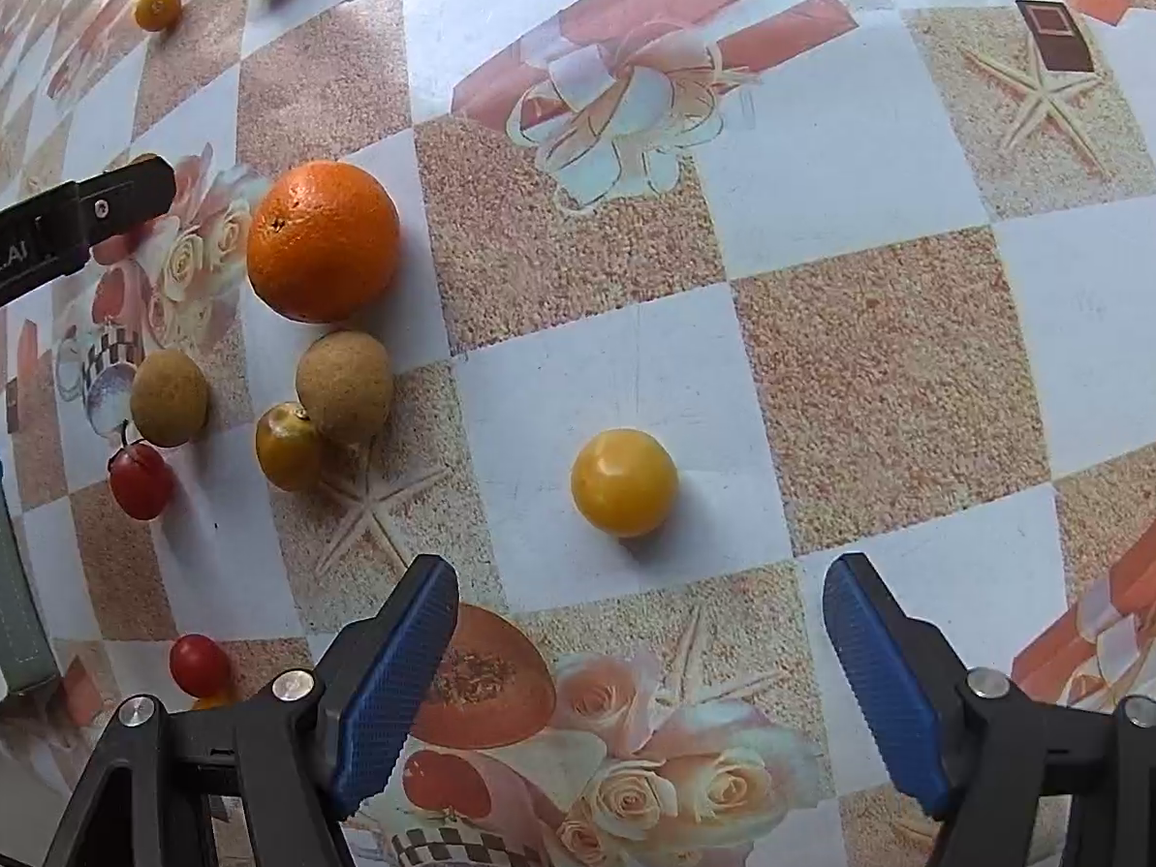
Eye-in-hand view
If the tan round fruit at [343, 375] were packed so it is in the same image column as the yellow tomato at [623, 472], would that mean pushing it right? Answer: yes
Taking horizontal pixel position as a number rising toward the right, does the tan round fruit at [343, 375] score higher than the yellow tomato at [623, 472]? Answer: no
